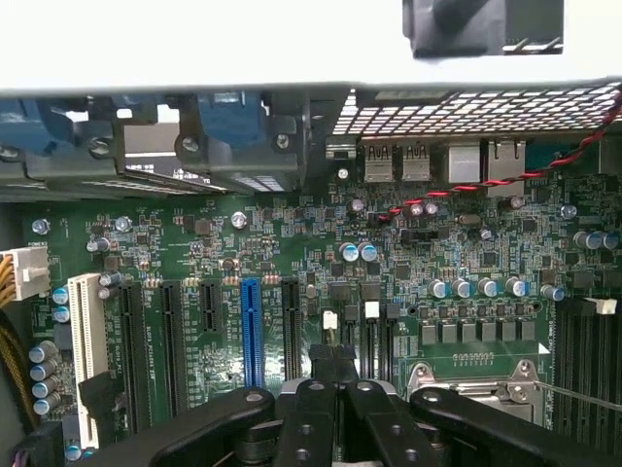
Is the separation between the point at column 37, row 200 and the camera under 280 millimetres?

yes

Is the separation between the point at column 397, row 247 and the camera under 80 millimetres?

no

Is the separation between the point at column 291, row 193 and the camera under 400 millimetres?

yes

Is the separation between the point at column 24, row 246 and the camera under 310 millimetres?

yes

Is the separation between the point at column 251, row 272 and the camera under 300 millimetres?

yes

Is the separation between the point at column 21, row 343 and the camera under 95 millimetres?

no

